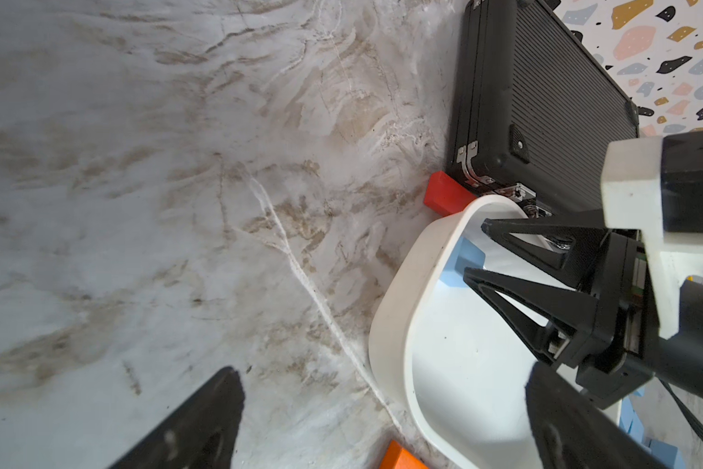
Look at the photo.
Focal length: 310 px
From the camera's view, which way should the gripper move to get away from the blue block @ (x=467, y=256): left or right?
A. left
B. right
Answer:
A
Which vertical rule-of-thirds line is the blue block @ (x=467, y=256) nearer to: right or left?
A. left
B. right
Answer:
B
